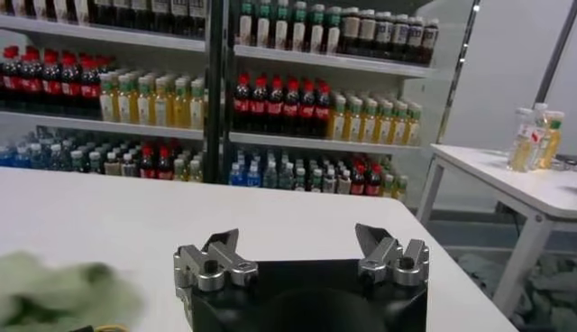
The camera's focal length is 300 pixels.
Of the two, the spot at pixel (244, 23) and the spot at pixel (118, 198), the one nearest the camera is the spot at pixel (118, 198).
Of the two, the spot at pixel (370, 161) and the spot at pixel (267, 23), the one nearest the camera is the spot at pixel (267, 23).
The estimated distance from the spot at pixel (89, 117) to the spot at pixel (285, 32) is 0.89 metres.
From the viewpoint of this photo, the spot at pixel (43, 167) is 1.27 metres away.
